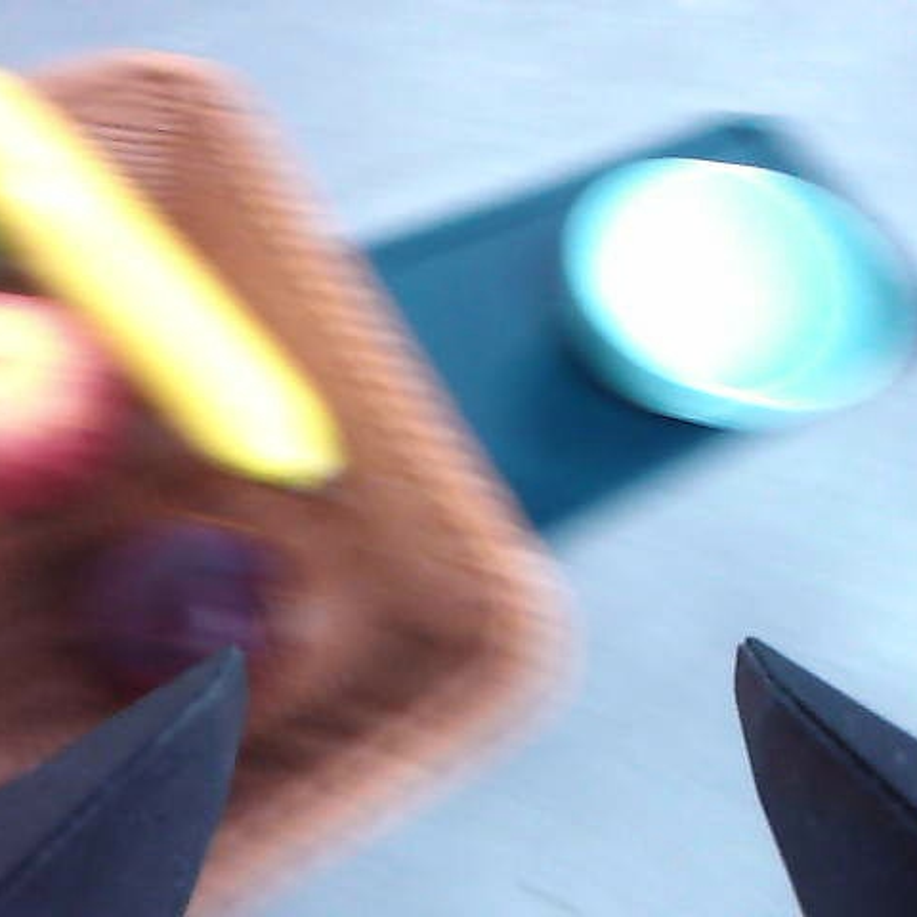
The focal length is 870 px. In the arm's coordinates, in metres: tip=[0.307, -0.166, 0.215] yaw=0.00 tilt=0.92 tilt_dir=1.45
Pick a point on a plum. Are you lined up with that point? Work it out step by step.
Plum: pixel (176, 602)
Spot straight below the gripper: (412, 855)
Error right in the image ≈ -0.072 m
Error up in the image ≈ 0.053 m
Image right, in the arm's axes = (cos(yaw), sin(yaw)) = (cos(0.00), sin(0.00)) = (1.000, 0.000)
Image up, in the arm's axes = (-sin(yaw), cos(yaw)) = (0.000, 1.000)
Move = error right * image right + error up * image up = -0.072 * (1.000, 0.000) + 0.053 * (0.000, 1.000) = (-0.072, 0.053) m
Target = tip + move = (0.307, -0.166) + (-0.072, 0.053) = (0.235, -0.113) m
Length of the move = sqrt((-0.072)^2 + 0.053^2) = 0.089 m
Lined up (within 0.02 m)? 0.089 >= 0.02, so no
